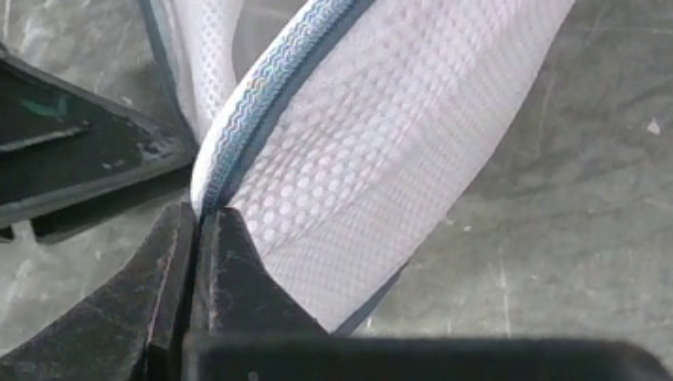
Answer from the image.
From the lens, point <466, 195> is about 13 in away.
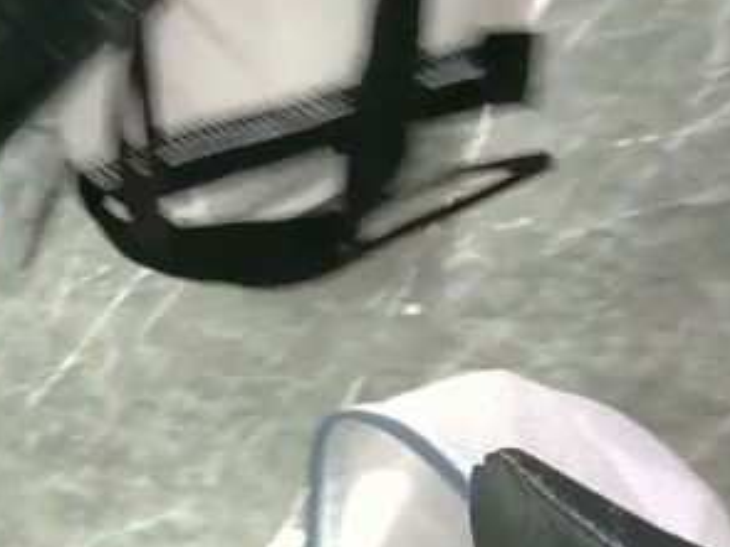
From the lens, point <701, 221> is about 19 in away.
